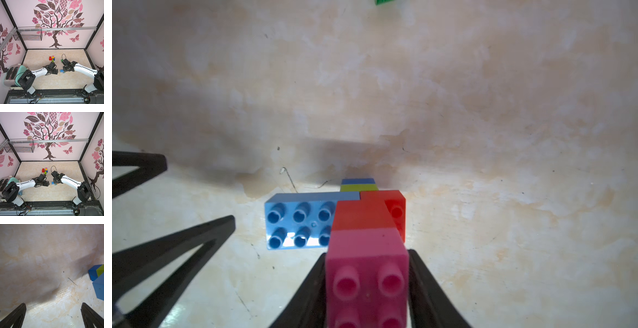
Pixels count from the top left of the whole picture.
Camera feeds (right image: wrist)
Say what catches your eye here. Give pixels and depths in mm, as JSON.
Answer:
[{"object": "light-blue rectangular brick", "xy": [299, 225], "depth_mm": 129}, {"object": "pink end brick", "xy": [365, 284], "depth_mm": 75}]

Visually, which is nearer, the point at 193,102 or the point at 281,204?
the point at 281,204

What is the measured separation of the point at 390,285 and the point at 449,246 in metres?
0.143

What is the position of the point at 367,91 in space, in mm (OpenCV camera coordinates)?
(-1, -59, 178)

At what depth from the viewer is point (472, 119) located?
0.179 meters

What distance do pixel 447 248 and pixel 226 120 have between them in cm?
25.5

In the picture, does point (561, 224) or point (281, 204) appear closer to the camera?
point (281, 204)

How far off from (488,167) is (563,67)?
0.358ft

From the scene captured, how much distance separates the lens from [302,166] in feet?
0.612

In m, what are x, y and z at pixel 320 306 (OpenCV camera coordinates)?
(-0.019, 0.055, 0.073)

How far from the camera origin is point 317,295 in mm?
69

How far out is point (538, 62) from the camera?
0.172m

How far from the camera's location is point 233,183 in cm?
19.0

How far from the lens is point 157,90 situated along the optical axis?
182mm

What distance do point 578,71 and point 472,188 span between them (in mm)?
139

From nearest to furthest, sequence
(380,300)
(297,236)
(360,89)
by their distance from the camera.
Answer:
(380,300), (297,236), (360,89)

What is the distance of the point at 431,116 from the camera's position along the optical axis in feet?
0.588

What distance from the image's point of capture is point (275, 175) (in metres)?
0.188
